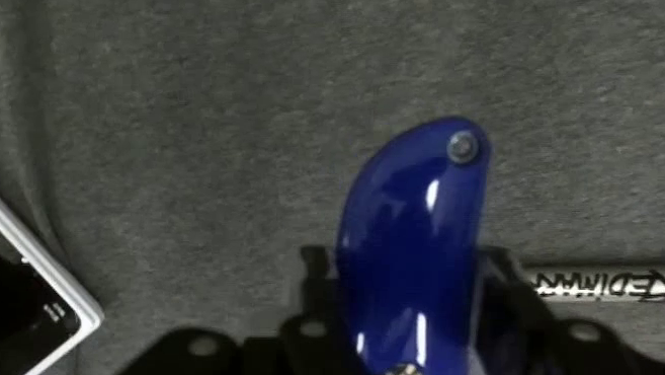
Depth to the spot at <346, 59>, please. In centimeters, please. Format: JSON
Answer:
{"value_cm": 29.2}
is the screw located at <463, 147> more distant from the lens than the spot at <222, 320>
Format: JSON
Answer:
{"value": false}
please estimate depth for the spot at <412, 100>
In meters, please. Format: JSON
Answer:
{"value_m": 0.295}
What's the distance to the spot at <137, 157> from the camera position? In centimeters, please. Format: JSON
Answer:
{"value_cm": 30.2}
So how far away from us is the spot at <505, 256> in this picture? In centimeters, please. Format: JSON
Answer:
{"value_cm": 16.3}
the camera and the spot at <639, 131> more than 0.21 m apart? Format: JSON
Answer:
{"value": true}
